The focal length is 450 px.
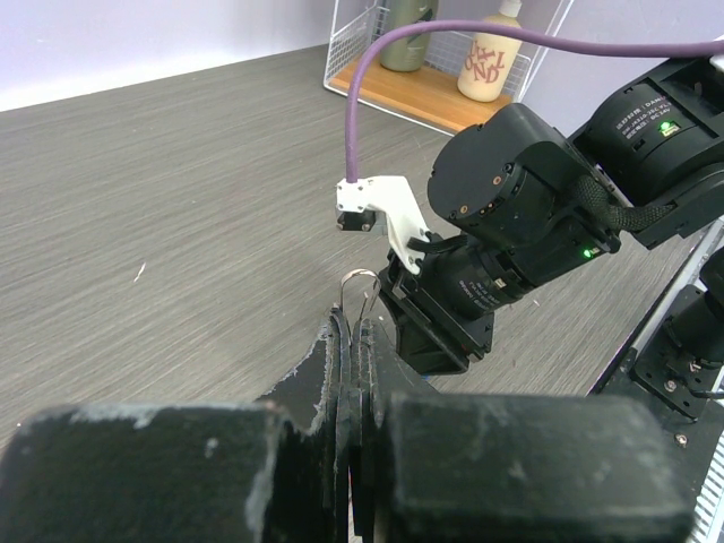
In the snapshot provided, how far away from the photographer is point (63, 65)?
0.580 meters

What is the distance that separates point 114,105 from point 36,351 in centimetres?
37.6

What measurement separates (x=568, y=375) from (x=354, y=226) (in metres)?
0.283

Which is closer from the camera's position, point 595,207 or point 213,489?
point 213,489

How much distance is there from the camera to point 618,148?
233 mm

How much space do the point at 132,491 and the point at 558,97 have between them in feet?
2.876

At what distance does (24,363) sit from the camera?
1.151 ft

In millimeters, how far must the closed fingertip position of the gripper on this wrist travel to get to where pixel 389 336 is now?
290

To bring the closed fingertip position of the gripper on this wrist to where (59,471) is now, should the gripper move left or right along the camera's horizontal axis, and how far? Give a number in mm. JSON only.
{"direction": "left", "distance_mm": 18}

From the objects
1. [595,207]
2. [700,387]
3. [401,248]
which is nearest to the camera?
[595,207]

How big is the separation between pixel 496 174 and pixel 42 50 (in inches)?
24.66

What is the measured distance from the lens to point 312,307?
43.9cm

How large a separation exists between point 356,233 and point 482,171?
0.303 metres

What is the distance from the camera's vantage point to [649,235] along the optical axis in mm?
227

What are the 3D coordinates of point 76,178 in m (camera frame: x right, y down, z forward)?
(-0.320, -0.107, 0.491)

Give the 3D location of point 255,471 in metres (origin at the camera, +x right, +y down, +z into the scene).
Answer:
(-0.008, 0.014, 0.031)

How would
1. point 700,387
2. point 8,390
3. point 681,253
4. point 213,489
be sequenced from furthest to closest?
point 681,253 > point 700,387 > point 8,390 > point 213,489

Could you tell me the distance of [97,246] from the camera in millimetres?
437

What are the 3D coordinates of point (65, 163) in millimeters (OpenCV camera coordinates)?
(-341, -127, 503)

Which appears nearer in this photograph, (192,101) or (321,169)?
(321,169)

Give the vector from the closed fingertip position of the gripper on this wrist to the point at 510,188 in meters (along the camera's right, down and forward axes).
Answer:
(0.075, -0.060, 0.065)

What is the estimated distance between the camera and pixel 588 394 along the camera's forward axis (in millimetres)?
440

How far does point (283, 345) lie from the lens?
1.332ft

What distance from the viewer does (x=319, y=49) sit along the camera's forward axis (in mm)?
820

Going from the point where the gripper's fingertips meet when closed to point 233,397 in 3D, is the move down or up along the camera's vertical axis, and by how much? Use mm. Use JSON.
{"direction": "down", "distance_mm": 84}

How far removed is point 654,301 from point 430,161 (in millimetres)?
343
